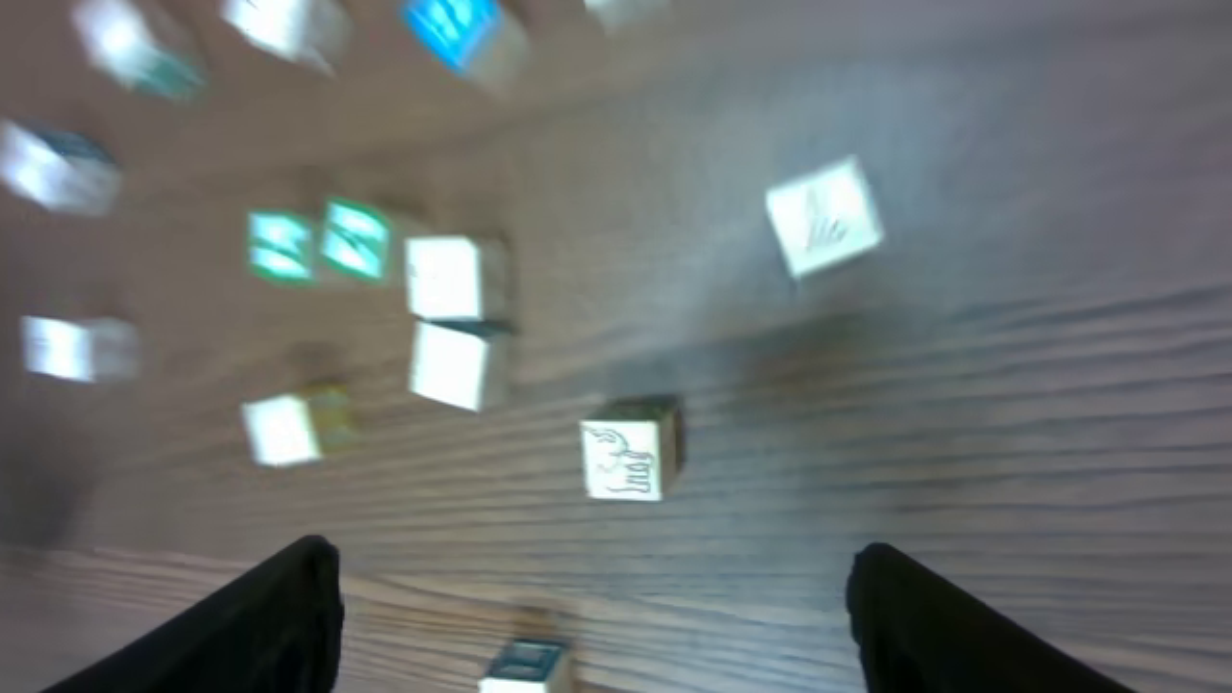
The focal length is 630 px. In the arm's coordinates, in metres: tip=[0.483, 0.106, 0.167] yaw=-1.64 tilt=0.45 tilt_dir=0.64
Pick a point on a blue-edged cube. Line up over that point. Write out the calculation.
Blue-edged cube: at (58, 170)
Spot straight below the gripper: (736, 394)
Offset right in the picture: about -0.354 m
Offset up in the picture: about 0.105 m
Picture right, in the arm's axes = (cos(yaw), sin(yaw)) = (cos(-1.64), sin(-1.64)) = (-0.069, -0.998)
Picture up, in the arm's axes = (-sin(yaw), cos(yaw)) = (0.998, -0.069)
Move = offset right * picture right + offset up * picture up = -0.354 * (-0.069, -0.998) + 0.105 * (0.998, -0.069) = (0.129, 0.346) m
New position = tip + move = (0.483, 0.106) + (0.129, 0.346) = (0.612, 0.452) m
Distance to move = sqrt(0.129^2 + 0.346^2) = 0.369 m
Lined up already (within 0.02 m)? 0.369 >= 0.02, so no
